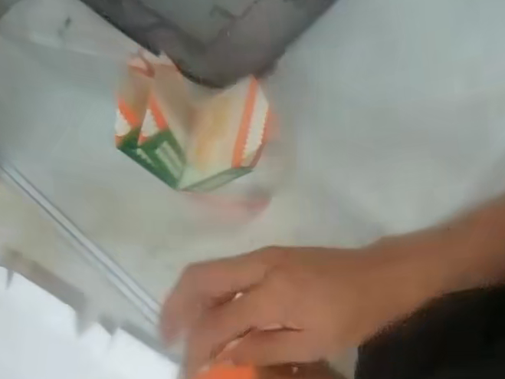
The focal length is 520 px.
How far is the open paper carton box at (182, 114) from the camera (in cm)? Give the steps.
Edges: (114, 124), (269, 124)
Physical size ~ 16.1 cm
Size in pixels = 269 - 114 = 155 px
Distance from the camera = focal length * physical size / size in pixels = 520 * 16.1 / 155 = 54.0 cm
